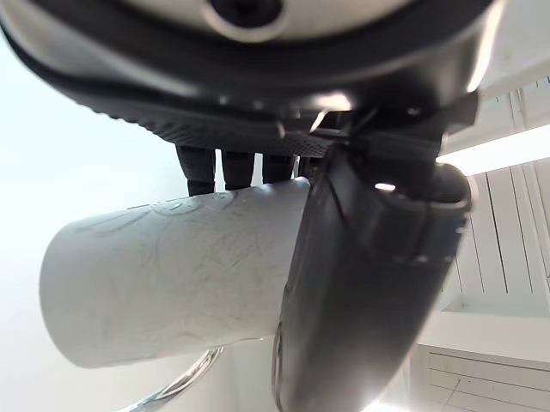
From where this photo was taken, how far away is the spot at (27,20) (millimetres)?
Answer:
40 mm
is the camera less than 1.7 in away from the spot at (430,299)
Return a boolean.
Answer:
False
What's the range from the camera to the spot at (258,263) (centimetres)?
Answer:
9.2 cm
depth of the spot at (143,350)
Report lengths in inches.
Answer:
3.9 in
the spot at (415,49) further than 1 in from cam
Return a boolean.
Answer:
True
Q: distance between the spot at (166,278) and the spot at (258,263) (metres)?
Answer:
0.034 m
